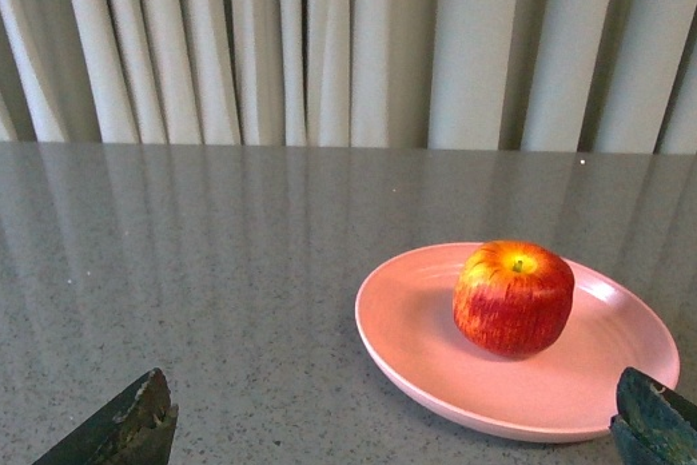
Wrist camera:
Pulling the apple to centre it in the picture: is the trailing edge its left or right side? -> right
Should the gripper head right in the camera's view if it wants to get sideways closer to the apple? -> yes
